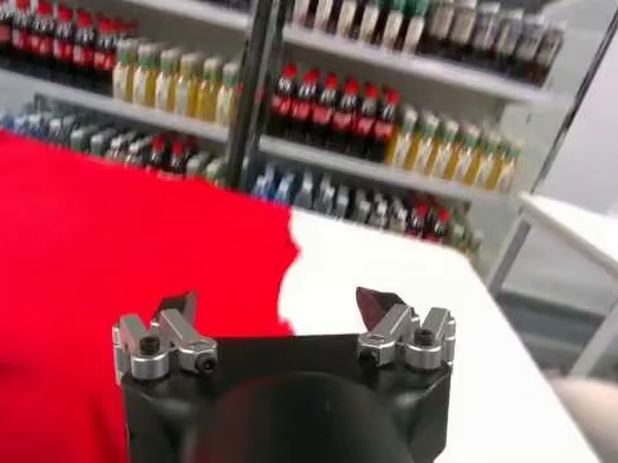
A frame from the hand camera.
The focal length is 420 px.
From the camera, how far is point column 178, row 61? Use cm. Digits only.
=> 129
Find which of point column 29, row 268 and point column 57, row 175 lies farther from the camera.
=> point column 57, row 175
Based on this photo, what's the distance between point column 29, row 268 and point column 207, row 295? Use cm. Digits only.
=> 16
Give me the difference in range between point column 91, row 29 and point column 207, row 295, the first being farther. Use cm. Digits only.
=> 88
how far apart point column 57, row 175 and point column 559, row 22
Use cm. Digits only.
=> 150
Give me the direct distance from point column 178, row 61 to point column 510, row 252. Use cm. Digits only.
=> 120
